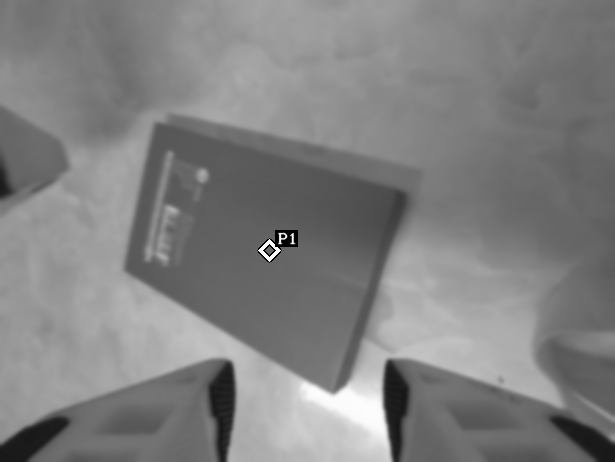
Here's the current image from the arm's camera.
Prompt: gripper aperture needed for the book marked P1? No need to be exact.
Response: 9 centimeters.

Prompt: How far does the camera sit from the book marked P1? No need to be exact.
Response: 18 centimeters.

